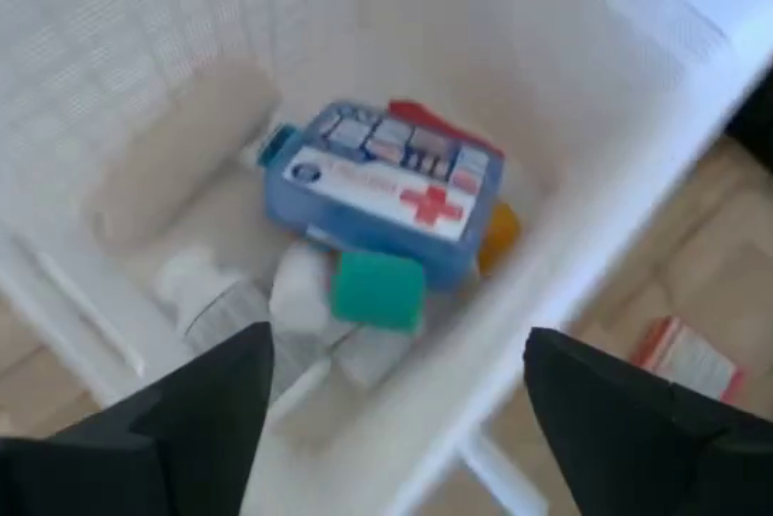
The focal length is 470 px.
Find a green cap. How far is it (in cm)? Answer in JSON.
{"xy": [375, 288], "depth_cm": 30.5}
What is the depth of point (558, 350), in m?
0.090
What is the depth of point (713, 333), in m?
0.449
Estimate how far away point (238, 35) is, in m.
0.335
